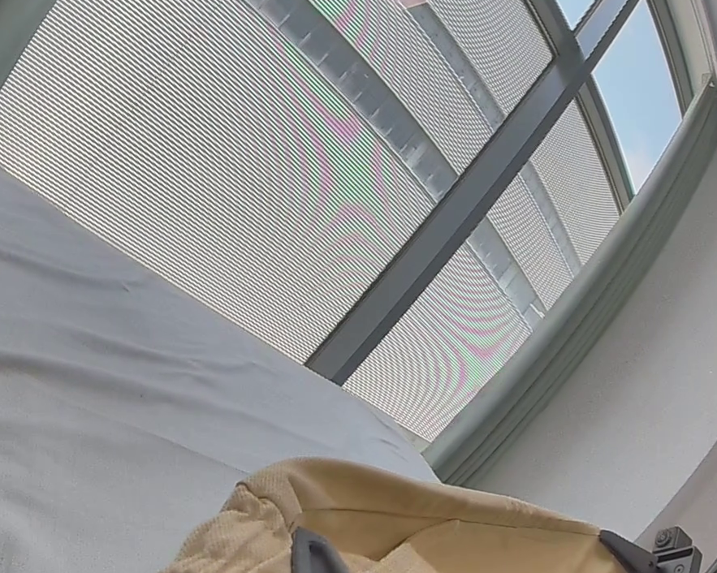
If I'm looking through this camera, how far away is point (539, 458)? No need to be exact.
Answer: 1.9 metres.
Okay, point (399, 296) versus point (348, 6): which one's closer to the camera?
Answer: Point (348, 6).
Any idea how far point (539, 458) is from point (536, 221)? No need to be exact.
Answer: 1.1 metres.
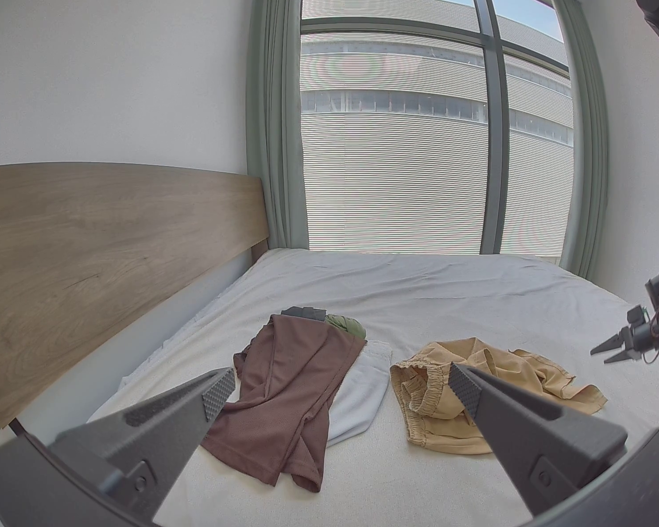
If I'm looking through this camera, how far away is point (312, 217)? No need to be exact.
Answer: 1.6 metres.
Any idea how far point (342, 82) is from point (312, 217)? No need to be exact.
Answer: 1.0 metres.
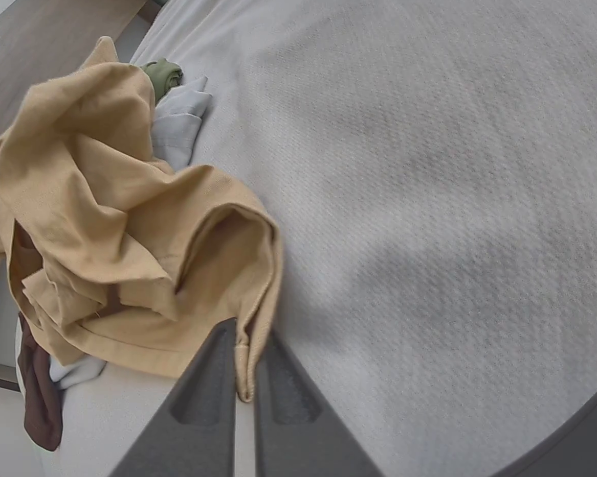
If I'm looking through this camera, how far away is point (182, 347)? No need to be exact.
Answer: 0.1 metres.
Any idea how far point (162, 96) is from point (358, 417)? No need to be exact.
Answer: 0.3 metres.
